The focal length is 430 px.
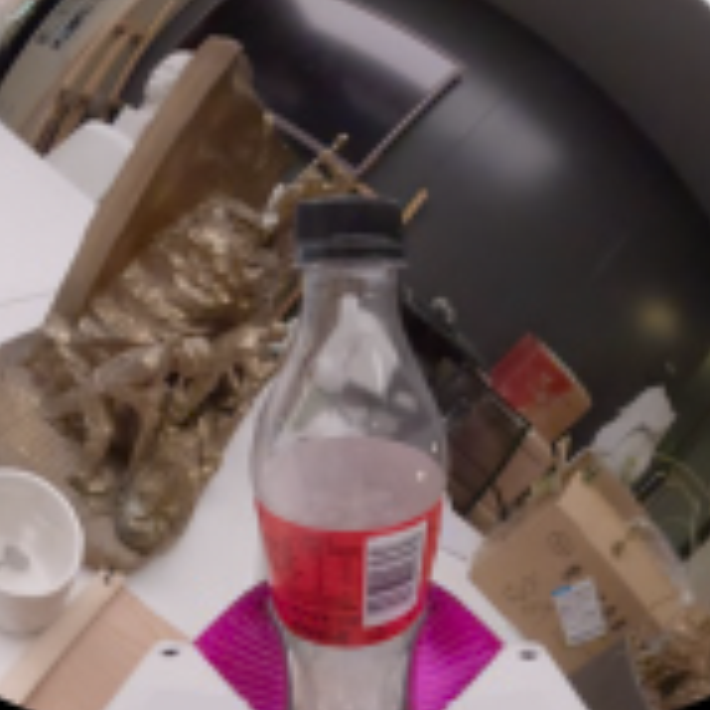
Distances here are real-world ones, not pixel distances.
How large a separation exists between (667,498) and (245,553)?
3464 millimetres

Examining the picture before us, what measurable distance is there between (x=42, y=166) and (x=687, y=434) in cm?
383.5

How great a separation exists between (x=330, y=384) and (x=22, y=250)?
0.719 m

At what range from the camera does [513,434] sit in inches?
67.41

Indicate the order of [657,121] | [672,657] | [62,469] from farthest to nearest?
[657,121] → [672,657] → [62,469]

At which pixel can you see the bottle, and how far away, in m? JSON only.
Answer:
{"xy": [350, 484], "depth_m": 0.085}

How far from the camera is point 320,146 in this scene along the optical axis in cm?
201.8

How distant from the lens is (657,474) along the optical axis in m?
2.441

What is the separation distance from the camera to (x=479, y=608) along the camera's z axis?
624 mm

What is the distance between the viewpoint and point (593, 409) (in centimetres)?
227.5

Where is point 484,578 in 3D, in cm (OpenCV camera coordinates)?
(23.4, 39.3, 67.8)

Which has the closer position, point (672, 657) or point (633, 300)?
point (672, 657)

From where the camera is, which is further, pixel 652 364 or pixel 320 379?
pixel 652 364

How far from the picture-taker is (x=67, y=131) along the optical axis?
1890 millimetres

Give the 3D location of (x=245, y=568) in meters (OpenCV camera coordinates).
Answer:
(-0.113, 0.215, 0.396)

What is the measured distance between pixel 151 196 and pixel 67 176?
1.479 meters

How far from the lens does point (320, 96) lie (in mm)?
1972

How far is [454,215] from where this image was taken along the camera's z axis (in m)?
2.140
